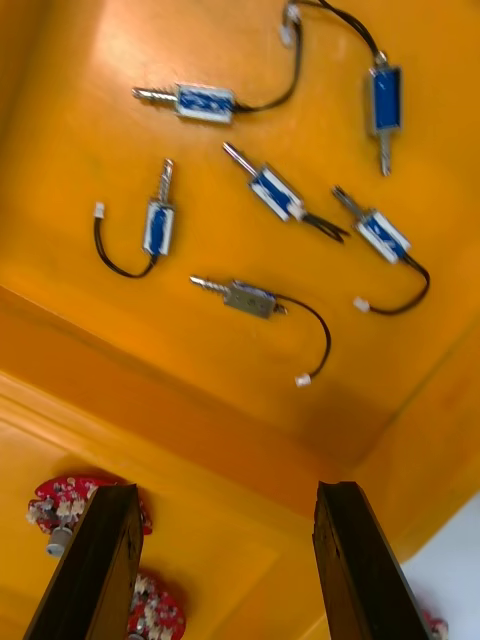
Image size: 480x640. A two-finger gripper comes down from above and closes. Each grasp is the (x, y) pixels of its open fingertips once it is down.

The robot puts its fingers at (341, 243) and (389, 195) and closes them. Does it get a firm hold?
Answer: Yes

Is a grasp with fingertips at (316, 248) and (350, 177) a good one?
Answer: No

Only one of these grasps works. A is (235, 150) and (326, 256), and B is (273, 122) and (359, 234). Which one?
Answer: A

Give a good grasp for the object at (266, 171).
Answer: [[265, 231], [309, 179]]

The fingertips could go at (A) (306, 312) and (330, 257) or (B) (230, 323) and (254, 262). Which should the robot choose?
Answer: B

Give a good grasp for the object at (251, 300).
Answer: [[223, 317], [241, 262]]

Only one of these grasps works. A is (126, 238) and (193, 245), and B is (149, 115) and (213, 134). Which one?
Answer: A

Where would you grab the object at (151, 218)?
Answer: [[132, 213], [192, 228]]

